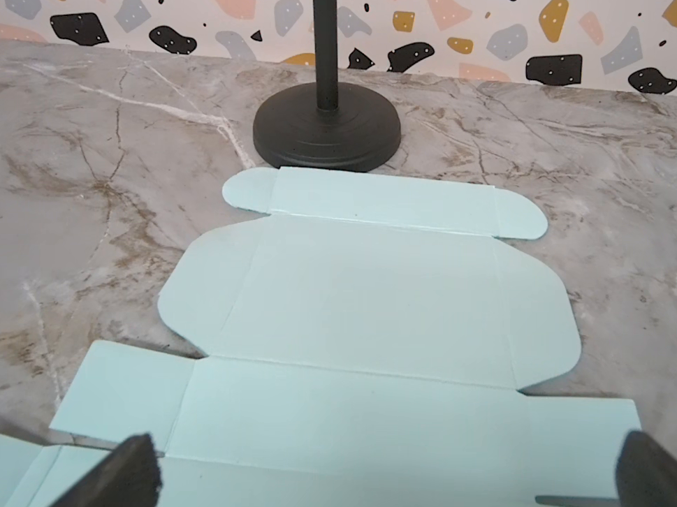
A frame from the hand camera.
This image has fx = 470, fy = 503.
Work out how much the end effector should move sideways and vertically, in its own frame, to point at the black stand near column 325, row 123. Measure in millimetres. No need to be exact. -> Left by 41 mm, down by 28 mm
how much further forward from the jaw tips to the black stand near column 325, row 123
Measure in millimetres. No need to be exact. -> 269 mm
